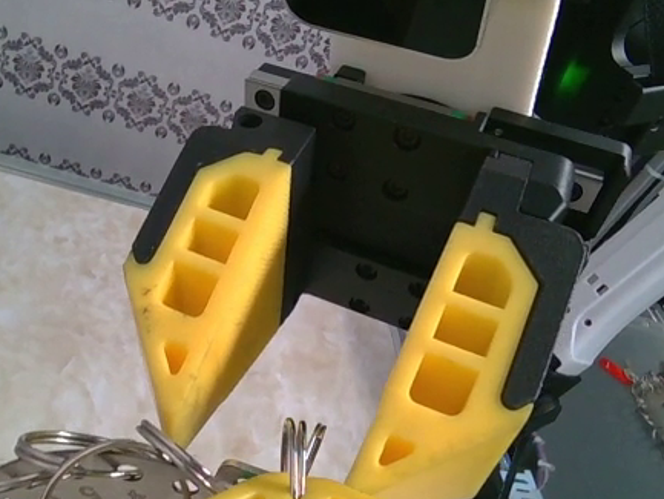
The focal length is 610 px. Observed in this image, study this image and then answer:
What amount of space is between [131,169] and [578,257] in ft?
2.185

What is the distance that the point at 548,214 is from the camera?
12.9cm

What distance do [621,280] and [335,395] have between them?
26.2cm

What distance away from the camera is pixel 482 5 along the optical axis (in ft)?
0.364

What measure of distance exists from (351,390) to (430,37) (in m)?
0.488

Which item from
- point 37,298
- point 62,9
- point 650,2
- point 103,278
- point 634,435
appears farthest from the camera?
point 634,435

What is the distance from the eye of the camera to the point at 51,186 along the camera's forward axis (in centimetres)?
61.0

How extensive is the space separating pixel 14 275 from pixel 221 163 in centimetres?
44.7

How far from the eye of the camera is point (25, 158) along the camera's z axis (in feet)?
2.260

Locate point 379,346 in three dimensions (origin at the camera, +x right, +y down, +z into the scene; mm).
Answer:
(50, 103, 641)

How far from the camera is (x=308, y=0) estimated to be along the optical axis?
0.124m

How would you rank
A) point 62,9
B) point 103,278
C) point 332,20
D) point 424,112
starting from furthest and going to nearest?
1. point 62,9
2. point 103,278
3. point 424,112
4. point 332,20

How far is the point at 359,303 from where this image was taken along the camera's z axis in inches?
7.15

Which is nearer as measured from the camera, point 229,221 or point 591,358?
point 229,221

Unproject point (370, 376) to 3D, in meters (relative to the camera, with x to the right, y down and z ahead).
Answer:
(0.038, 0.127, 0.600)

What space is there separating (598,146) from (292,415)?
0.424m

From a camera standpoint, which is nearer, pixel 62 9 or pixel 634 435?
pixel 62 9

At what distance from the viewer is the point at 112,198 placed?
25.62 inches

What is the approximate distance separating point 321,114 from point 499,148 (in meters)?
0.042

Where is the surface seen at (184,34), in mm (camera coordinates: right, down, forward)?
(-152, -220, 625)

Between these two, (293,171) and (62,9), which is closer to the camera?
(293,171)

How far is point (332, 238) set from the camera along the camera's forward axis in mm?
174

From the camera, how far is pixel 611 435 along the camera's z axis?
2.278ft
